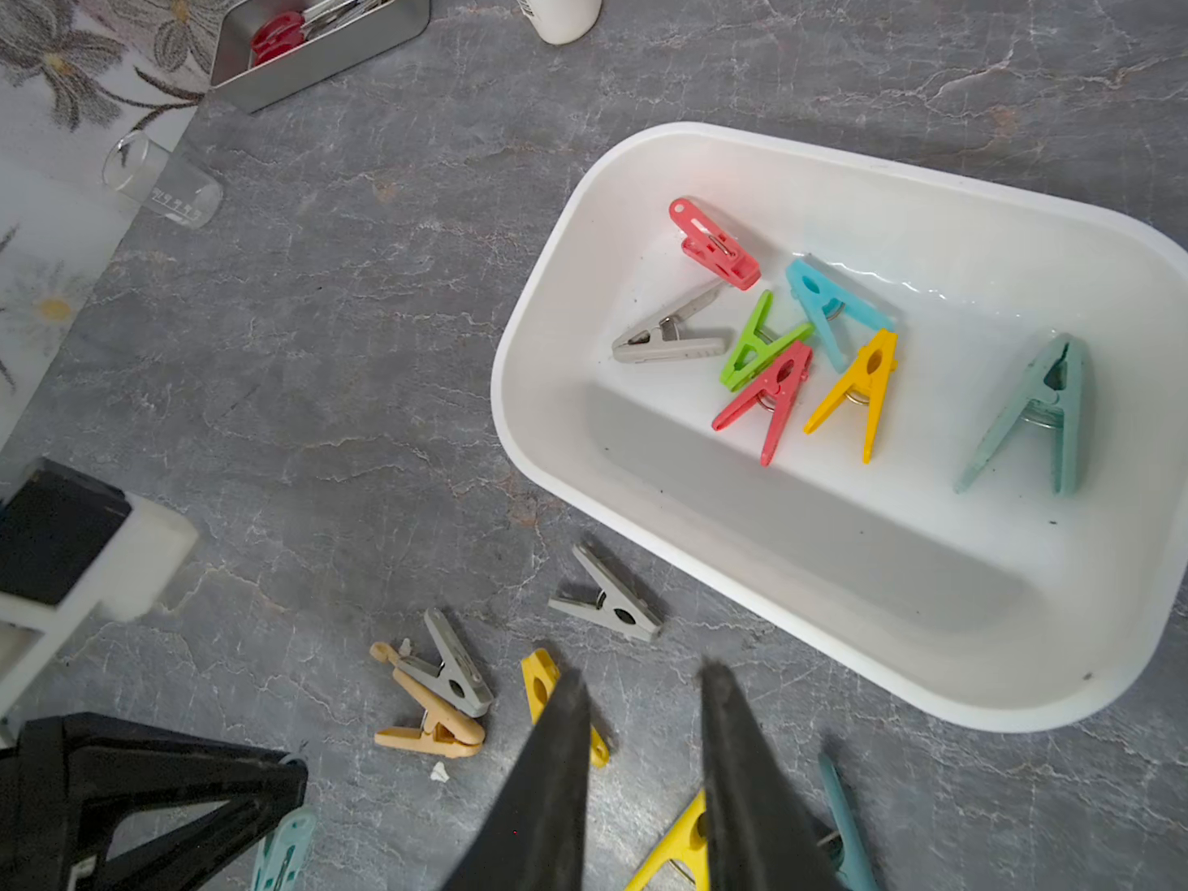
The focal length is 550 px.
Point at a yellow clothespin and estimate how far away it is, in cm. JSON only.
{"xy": [537, 664], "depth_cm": 26.1}
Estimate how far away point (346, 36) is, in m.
0.437
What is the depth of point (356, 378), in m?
0.364
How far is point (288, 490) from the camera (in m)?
0.358
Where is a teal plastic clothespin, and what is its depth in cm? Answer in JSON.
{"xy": [1047, 400], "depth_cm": 21.6}
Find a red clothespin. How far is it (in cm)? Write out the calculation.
Location: (711, 245)
Edge pixels: (669, 211), (753, 284)
Apparent size = √((753 − 669)² + (284 − 211)²) = 111 px
True size ≈ 5.6 cm
Depth = focal length × true size ÷ apparent size = 550 × 5.6 ÷ 111 = 27.7 cm
